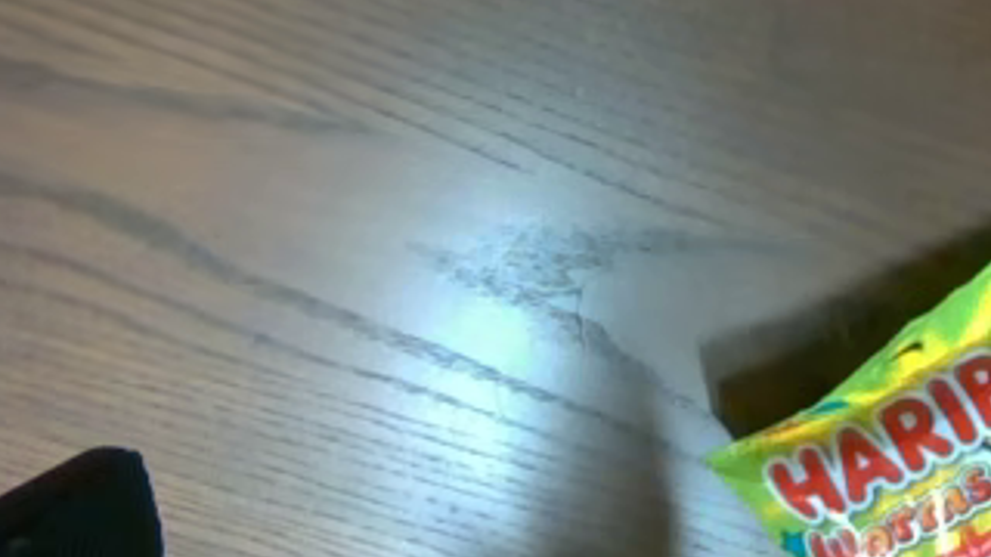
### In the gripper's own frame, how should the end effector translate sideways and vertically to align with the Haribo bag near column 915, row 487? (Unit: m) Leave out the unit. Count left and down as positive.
-0.100, 0.168

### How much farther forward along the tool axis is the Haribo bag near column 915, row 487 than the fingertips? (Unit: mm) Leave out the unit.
173

